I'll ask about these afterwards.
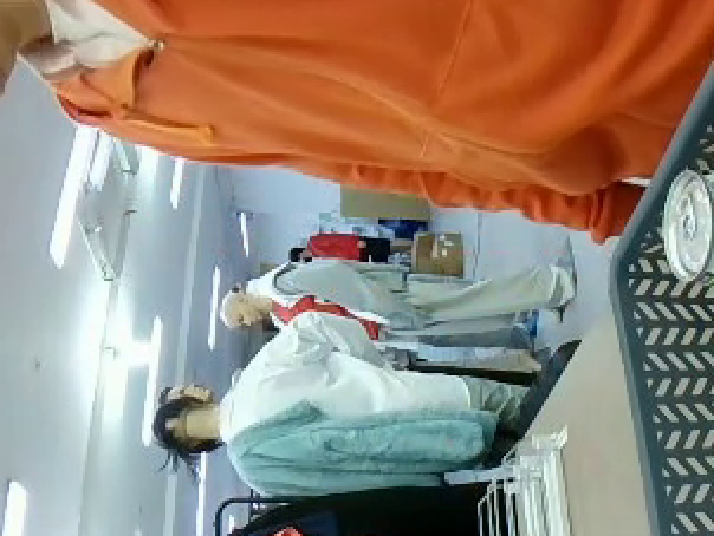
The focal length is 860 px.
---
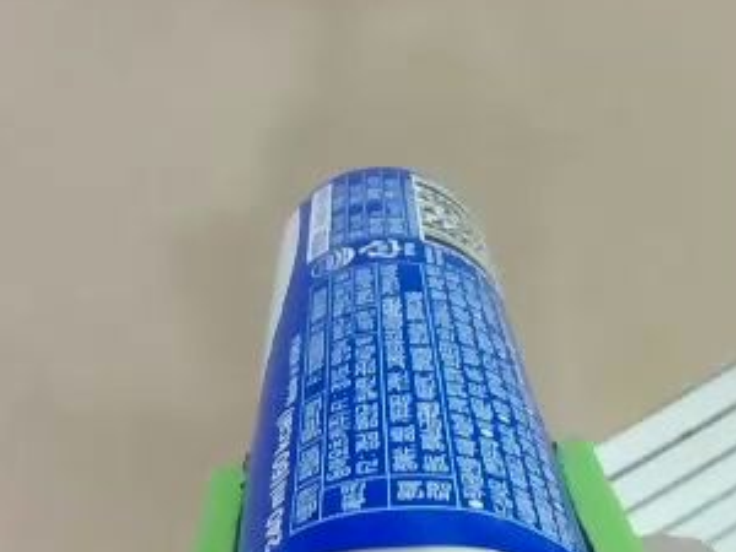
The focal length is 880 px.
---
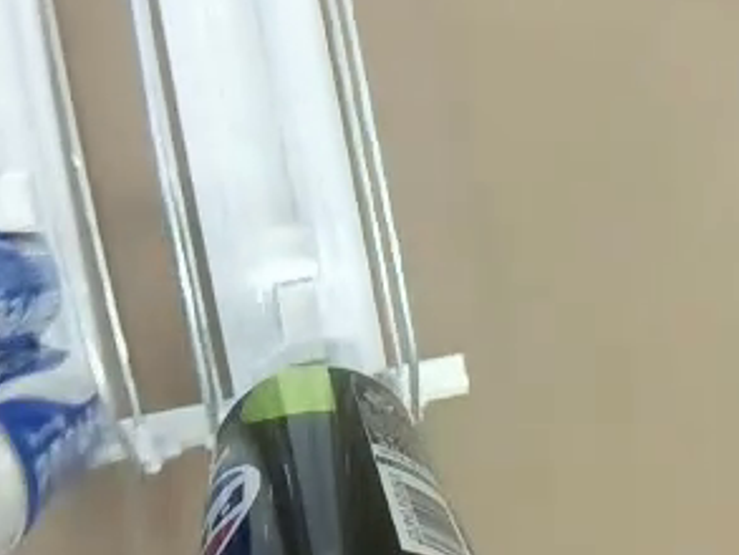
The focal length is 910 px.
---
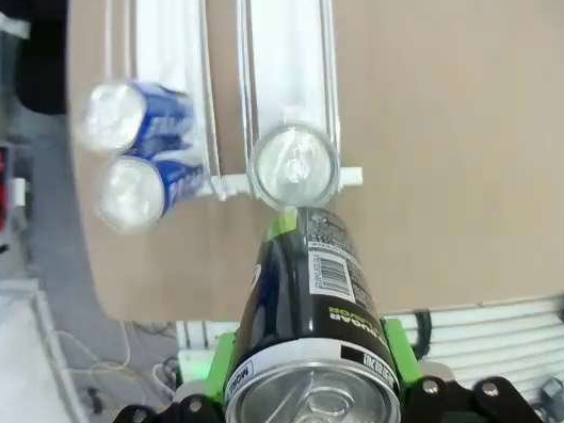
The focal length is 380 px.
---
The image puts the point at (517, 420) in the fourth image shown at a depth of 7.8 cm.
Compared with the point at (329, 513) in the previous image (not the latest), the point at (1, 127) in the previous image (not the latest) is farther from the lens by 21.5 cm.
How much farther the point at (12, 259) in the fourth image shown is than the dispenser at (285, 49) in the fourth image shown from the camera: 105.4 cm.
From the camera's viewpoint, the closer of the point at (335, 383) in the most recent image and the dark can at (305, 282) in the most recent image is the point at (335, 383) in the most recent image.
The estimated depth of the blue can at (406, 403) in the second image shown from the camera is 12.8 cm.
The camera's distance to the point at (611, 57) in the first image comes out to 63.7 cm.
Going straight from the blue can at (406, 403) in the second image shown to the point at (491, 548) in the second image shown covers 3.0 cm.
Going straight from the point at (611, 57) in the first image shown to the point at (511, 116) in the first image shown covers 9.2 cm.
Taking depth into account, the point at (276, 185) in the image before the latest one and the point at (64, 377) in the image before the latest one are 11.5 cm apart.
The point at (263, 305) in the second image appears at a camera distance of 37.7 cm.
